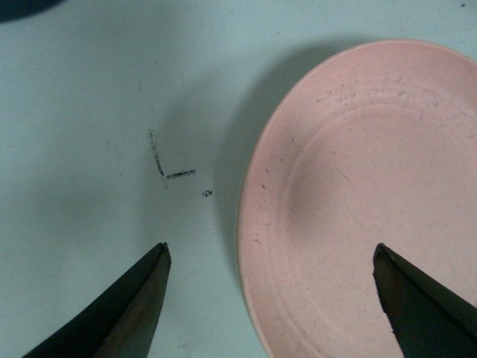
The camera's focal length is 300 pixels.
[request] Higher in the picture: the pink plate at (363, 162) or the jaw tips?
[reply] the pink plate at (363, 162)
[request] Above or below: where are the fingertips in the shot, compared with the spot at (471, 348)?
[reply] above
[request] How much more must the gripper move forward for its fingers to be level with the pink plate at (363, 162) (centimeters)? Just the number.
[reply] 8.9
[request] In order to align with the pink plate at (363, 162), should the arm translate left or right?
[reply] right
